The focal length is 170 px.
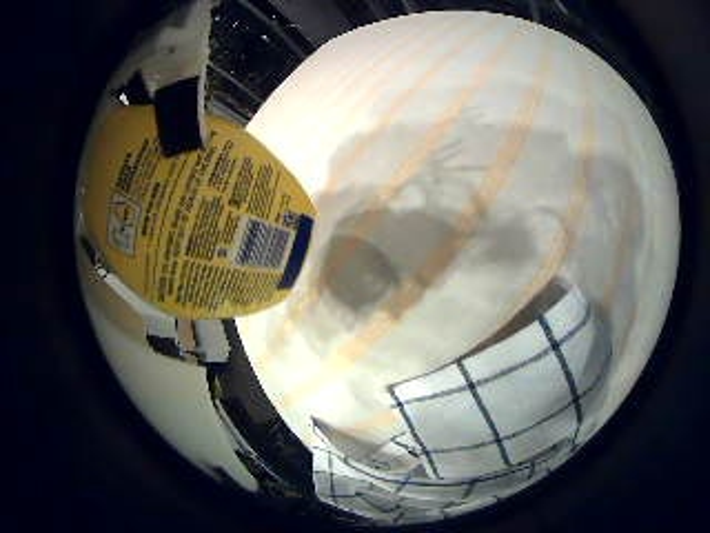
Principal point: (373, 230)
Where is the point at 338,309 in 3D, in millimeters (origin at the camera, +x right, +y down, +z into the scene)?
(-33, 75, 129)

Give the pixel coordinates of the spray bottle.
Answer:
(200, 227)

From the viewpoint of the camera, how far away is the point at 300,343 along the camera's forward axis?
0.135 metres

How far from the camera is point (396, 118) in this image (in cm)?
16.8

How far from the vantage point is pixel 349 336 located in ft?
0.386

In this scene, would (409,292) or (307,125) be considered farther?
(307,125)

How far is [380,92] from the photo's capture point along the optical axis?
20.0 centimetres

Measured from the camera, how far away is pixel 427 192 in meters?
0.127

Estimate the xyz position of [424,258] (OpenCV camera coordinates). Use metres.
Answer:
(0.034, 0.026, 0.113)

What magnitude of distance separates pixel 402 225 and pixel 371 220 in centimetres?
2.8

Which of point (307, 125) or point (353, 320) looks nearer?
point (353, 320)

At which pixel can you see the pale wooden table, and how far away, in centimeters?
(467, 134), 12.5 centimeters

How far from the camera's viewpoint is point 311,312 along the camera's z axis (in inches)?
5.51

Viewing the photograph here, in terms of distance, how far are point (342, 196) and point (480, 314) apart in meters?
0.152

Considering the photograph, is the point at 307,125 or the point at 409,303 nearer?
the point at 409,303

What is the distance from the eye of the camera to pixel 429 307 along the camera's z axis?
0.101 m

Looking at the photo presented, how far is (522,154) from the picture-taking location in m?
0.099

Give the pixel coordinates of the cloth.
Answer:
(500, 411)

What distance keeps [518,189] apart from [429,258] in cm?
8.2

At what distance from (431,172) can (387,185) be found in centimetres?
4.0
